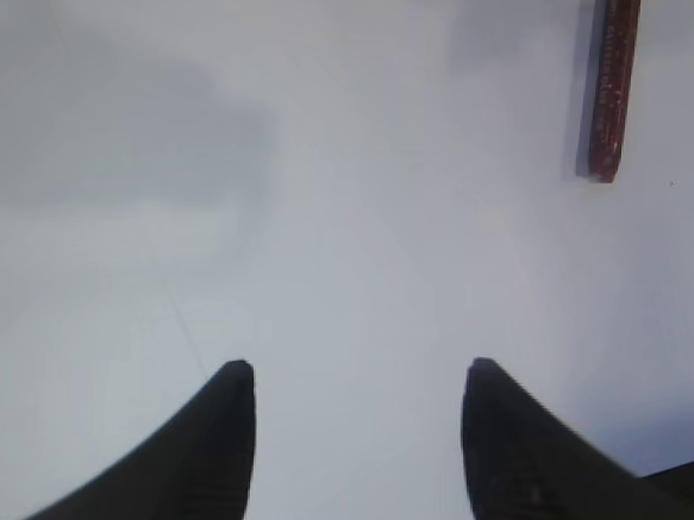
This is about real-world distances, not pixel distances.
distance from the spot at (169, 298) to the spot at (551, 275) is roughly nineteen centimetres
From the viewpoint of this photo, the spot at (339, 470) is thirty centimetres away.
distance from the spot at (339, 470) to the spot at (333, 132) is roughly seventeen centimetres
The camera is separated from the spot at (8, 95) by twenty-six centimetres.
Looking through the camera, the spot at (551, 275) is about twenty-nine centimetres away.
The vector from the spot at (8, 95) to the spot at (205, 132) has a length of nine centimetres.
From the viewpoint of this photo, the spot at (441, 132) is twenty-seven centimetres away.
